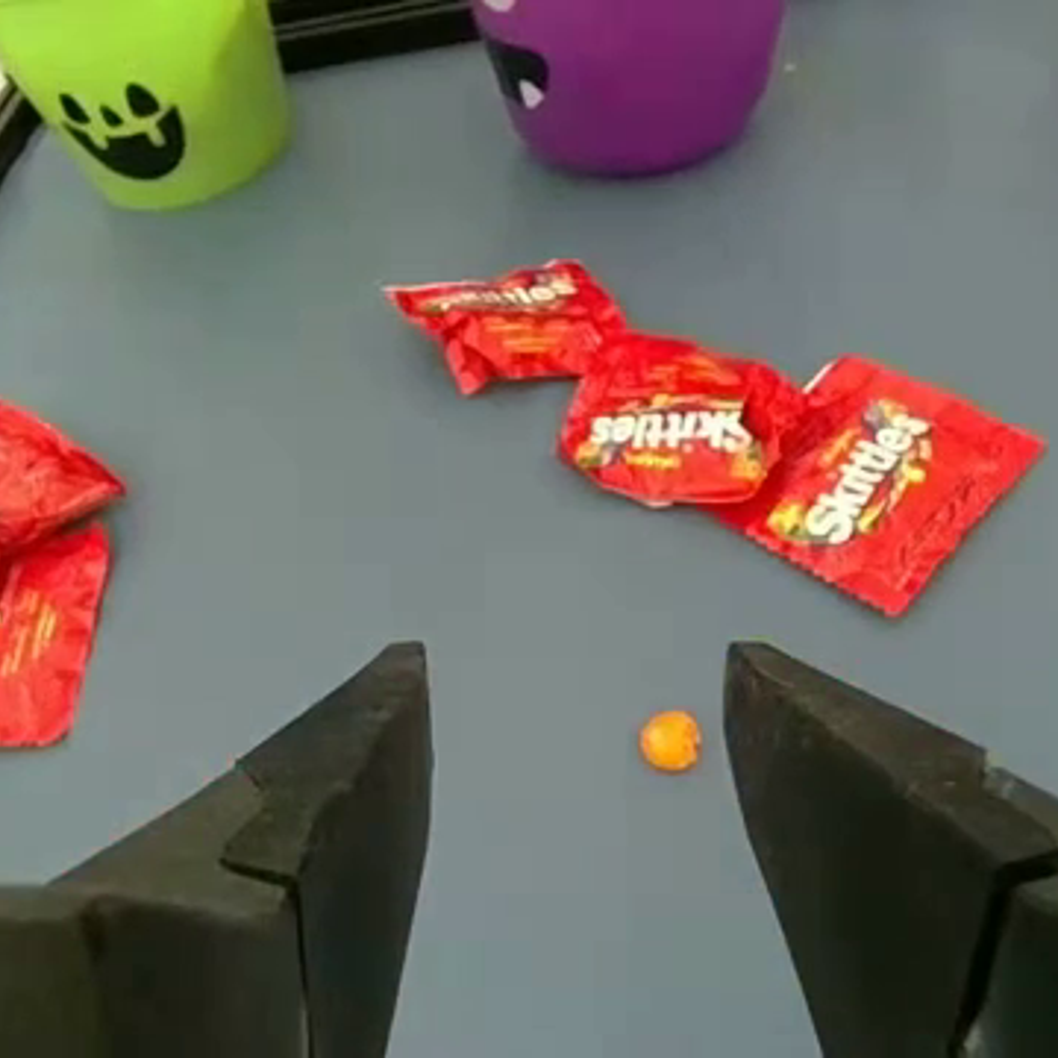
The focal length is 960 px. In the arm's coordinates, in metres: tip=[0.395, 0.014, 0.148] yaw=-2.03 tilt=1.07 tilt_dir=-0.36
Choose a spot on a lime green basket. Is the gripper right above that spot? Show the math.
Lime green basket: at (148, 74)
Going straight down, the gripper lands at: (654, 1035)
Offset right in the image ~ -0.178 m
Offset up in the image ~ 0.376 m
Image right, in the arm's axes = (cos(yaw), sin(yaw)) = (cos(-2.03), sin(-2.03)) = (-0.443, -0.896)
Image up, in the arm's axes = (-sin(yaw), cos(yaw)) = (0.896, -0.443)
Move = offset right * image right + offset up * image up = -0.178 * (-0.443, -0.896) + 0.376 * (0.896, -0.443) = (0.416, -0.007) m
New position = tip + move = (0.395, 0.014) + (0.416, -0.007) = (0.811, 0.007) m
Length of the move = sqrt(0.416**2 + (-0.007)**2) = 0.416 m
Lined up (within 0.02 m)? 0.416 >= 0.02, so no
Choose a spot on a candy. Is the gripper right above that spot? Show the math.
Candy: at (521, 324)
Going straight down, the gripper lands at: (654, 1035)
Offset right in the image ~ -0.022 m
Offset up in the image ~ 0.229 m
Image right, in the arm's axes = (cos(yaw), sin(yaw)) = (cos(-2.03), sin(-2.03)) = (-0.443, -0.896)
Image up, in the arm's axes = (-sin(yaw), cos(yaw)) = (0.896, -0.443)
Move = offset right * image right + offset up * image up = -0.022 * (-0.443, -0.896) + 0.229 * (0.896, -0.443) = (0.215, -0.082) m
New position = tip + move = (0.395, 0.014) + (0.215, -0.082) = (0.610, -0.068) m
Length of the move = sqrt(0.215**2 + (-0.082)**2) = 0.230 m
Lined up (within 0.02 m)? 0.230 >= 0.02, so no
